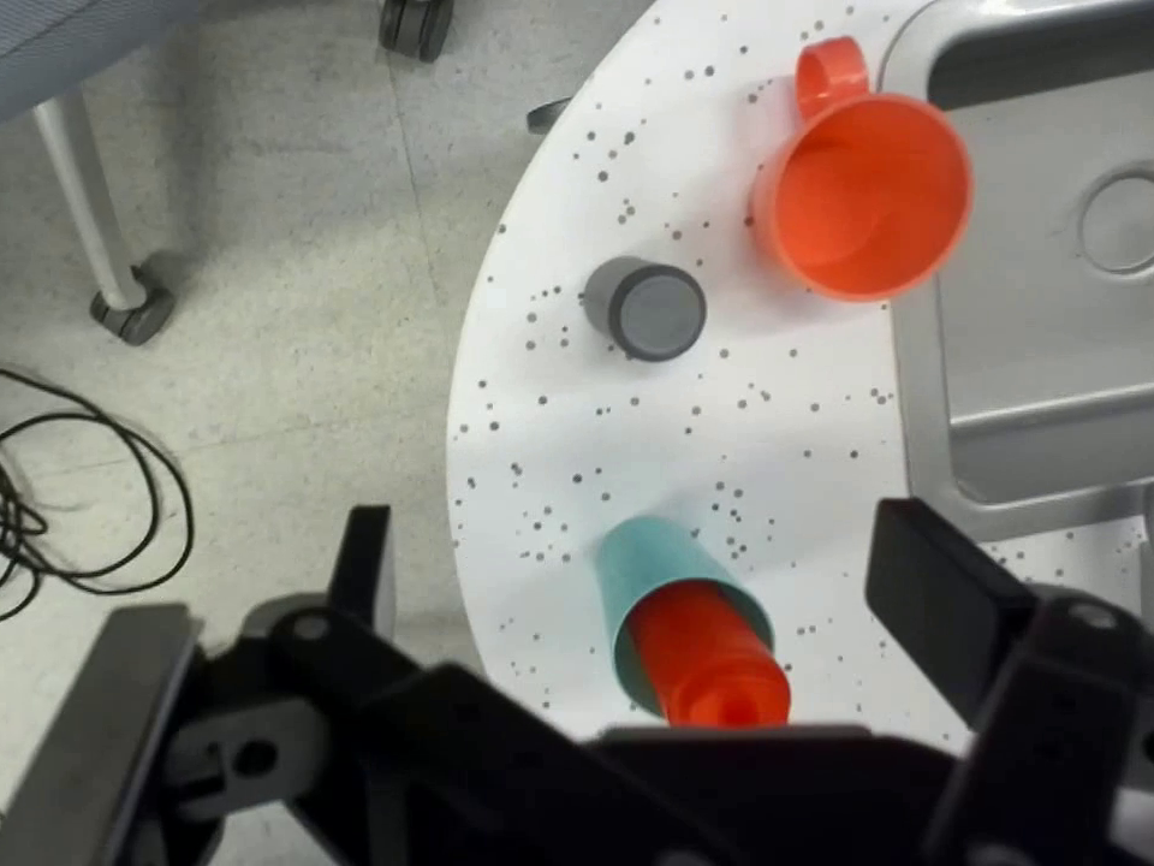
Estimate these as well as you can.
If this image were shown on a transparent display and viewed from its front, is the orange mug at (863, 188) to the left or right of the grey cylinder at (644, 298)? -> right
After rotating the picture a whole turn, is the grey cylinder at (644, 298) on the left or right of the orange mug? -> left
